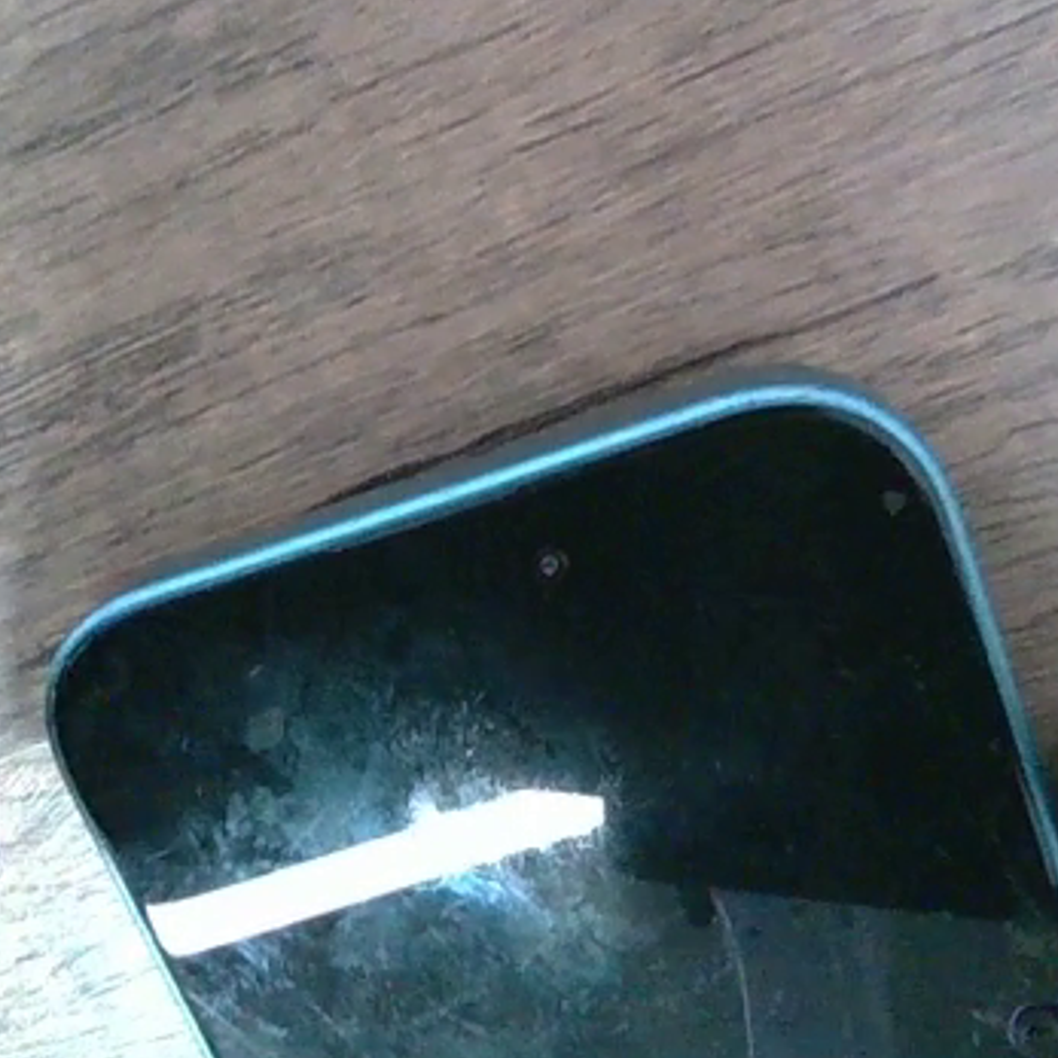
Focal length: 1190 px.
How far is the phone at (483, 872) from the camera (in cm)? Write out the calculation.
Real span ≈ 7.2 cm
Opposite edges: (167, 972), (1020, 705)
Span in the image = √((1020 - 167)² + (972 - 705)²) = 894 px
Distance from the camera = focal length × real span / span in the image = 1190 × 7.2 / 894 = 9.6 cm
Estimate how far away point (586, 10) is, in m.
0.09
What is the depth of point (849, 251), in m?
0.09
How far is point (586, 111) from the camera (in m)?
0.09
